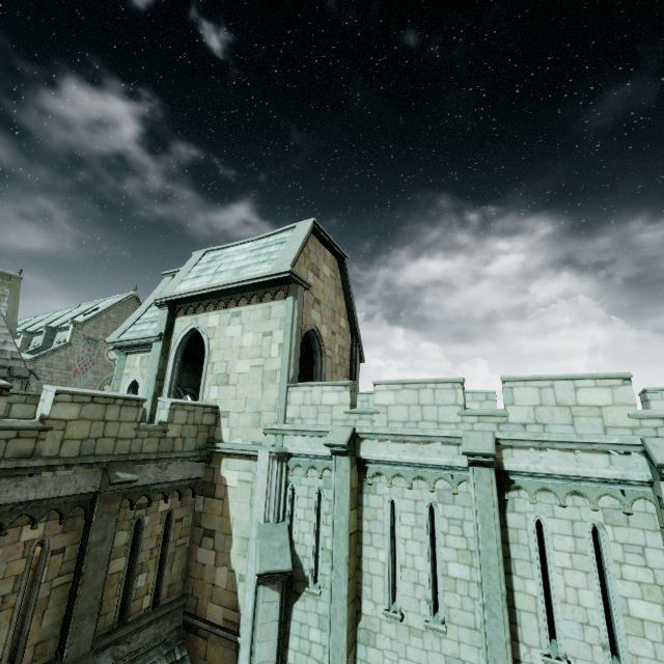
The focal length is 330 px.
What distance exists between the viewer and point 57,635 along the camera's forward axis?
7293mm

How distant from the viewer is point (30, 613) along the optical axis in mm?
6914

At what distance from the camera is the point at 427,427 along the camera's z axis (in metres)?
8.34

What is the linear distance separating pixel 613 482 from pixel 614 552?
128 centimetres

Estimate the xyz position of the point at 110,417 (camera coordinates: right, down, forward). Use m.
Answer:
(-5.64, 2.18, 8.45)

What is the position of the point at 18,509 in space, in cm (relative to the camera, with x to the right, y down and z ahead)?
(-648, 368, 686)

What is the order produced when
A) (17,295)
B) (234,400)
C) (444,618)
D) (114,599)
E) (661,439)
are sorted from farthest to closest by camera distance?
(17,295), (234,400), (114,599), (444,618), (661,439)

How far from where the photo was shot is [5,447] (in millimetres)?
6648

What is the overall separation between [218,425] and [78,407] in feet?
14.5

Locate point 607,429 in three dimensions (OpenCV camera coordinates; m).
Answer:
(5.63, 1.98, 6.79)

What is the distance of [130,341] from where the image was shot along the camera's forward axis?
1428 centimetres

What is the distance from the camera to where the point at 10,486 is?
21.8ft

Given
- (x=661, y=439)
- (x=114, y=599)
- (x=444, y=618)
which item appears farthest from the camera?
(x=114, y=599)

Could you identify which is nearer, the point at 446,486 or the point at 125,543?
the point at 446,486

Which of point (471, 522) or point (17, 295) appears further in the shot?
point (17, 295)

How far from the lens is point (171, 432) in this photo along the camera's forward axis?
9969 millimetres

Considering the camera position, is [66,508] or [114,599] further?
[114,599]

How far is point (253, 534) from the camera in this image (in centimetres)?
940

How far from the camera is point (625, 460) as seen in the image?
257 inches

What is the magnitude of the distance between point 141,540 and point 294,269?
8.98m

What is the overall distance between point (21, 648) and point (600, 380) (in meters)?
13.2

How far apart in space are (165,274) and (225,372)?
931cm

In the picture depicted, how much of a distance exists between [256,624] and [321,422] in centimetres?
517
